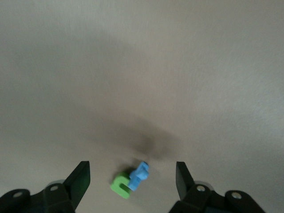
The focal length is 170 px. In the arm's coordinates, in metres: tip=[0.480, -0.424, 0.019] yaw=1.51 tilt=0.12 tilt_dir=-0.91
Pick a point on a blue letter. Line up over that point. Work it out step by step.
Blue letter: pixel (139, 175)
Where the gripper would land: (136, 161)
Gap right in the image ≈ 0.006 m
Gap up in the image ≈ -0.009 m
Image right, in the arm's axes = (cos(yaw), sin(yaw)) = (cos(1.51), sin(1.51)) = (0.061, 0.998)
Image up, in the arm's axes = (-sin(yaw), cos(yaw)) = (-0.998, 0.061)
Move = gap right × image right + gap up × image up = 0.006 × (0.061, 0.998) + (-0.009) × (-0.998, 0.061) = (0.009, 0.005) m
Target = tip + move = (0.480, -0.424) + (0.009, 0.005) = (0.489, -0.419) m
Length of the move = √(0.009² + 0.005²) = 0.010 m
Already lined up (within 0.02 m)? 0.010 < 0.02, so yes
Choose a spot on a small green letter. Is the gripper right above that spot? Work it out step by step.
Small green letter: pixel (119, 186)
Where the gripper would land: (136, 161)
Gap right in the image ≈ -0.017 m
Gap up in the image ≈ -0.027 m
Image right, in the arm's axes = (cos(yaw), sin(yaw)) = (cos(1.51), sin(1.51)) = (0.061, 0.998)
Image up, in the arm's axes = (-sin(yaw), cos(yaw)) = (-0.998, 0.061)
Move = gap right × image right + gap up × image up = -0.017 × (0.061, 0.998) + (-0.027) × (-0.998, 0.061) = (0.026, -0.019) m
Target = tip + move = (0.480, -0.424) + (0.026, -0.019) = (0.506, -0.443) m
Length of the move = √(0.026² + (-0.019)²) = 0.032 m
Lined up (within 0.02 m)? 0.032 ≥ 0.02, so no
